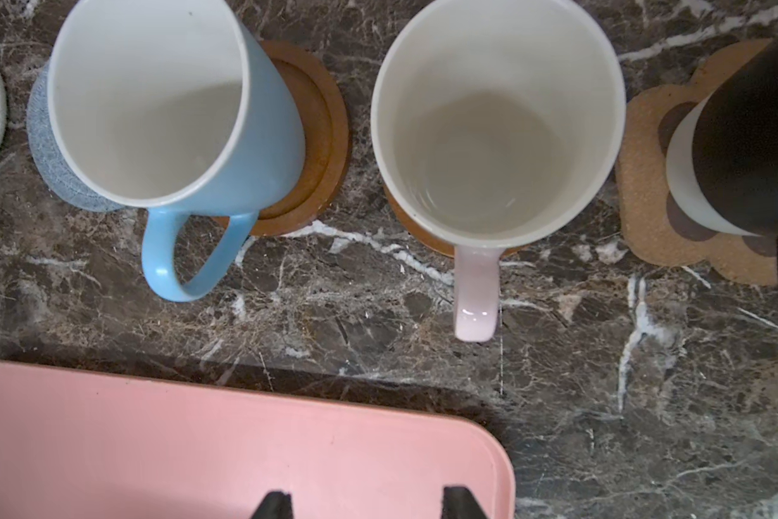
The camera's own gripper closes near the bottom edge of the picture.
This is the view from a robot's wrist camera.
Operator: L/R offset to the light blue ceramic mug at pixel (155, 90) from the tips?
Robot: About 3.9 inches to the left, I think.
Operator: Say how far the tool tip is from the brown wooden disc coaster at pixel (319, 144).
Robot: Roughly 7.9 inches.
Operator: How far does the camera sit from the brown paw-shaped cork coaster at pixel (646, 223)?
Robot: Around 9.1 inches.
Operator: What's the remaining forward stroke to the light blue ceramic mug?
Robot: Roughly 6.2 inches.
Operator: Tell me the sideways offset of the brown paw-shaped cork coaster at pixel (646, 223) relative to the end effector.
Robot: Maybe 6.0 inches to the right.
